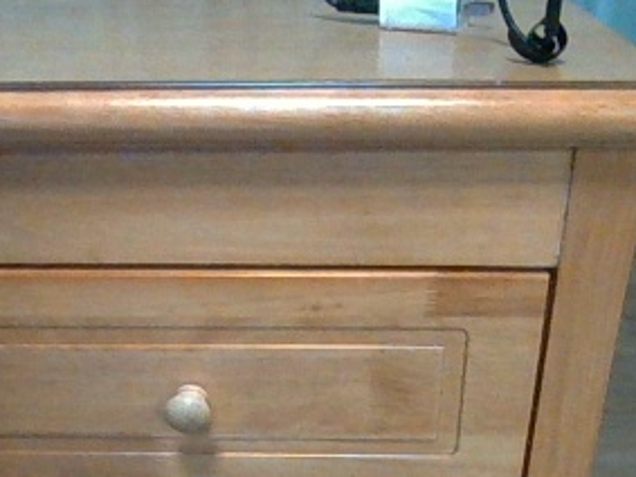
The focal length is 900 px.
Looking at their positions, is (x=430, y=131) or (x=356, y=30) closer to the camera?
(x=430, y=131)

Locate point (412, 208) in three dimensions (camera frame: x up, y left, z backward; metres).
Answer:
(0.014, -0.046, -0.444)

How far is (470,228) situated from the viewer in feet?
1.465

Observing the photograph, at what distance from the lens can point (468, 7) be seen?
558 millimetres

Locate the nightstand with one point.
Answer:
[176, 55]

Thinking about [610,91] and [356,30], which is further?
[356,30]

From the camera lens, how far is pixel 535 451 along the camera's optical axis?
500 mm

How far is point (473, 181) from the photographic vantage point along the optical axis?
1.429 ft

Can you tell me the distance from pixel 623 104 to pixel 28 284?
11.89 inches

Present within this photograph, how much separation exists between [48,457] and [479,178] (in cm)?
29.0

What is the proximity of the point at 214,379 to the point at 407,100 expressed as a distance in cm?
18.2

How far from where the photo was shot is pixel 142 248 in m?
0.455

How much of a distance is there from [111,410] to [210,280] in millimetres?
102

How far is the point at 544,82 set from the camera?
1.366ft

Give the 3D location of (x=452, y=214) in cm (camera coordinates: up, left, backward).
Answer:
(1.0, -6.5, -44.4)

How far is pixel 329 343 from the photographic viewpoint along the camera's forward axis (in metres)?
0.475

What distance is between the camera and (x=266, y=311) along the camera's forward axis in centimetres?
46.7
